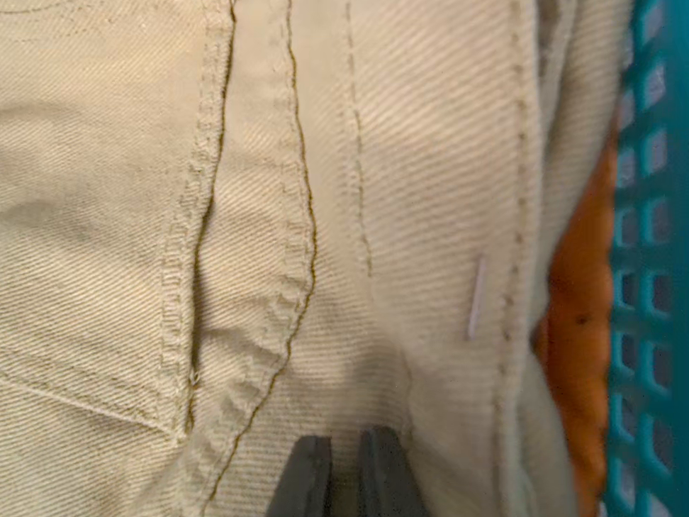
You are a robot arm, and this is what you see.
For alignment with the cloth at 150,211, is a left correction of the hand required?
Yep.

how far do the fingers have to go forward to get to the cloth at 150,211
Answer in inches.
Approx. 2.3 inches.

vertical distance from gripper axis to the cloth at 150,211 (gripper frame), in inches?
1.0 inches up.

